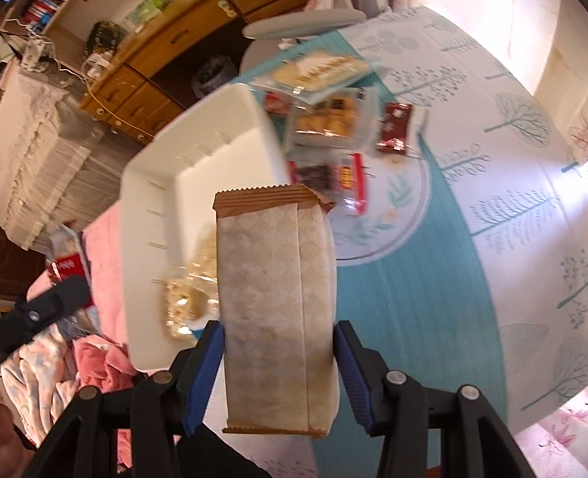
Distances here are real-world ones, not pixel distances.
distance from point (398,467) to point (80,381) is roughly 100.1 cm
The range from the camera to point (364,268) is 26.4 cm.
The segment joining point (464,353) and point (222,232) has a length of 24.8 cm.
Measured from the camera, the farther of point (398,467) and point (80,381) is point (80,381).
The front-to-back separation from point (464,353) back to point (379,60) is 11.8 cm.
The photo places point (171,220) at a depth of 39.1 cm.
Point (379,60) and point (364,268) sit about 31.6 cm from each other.
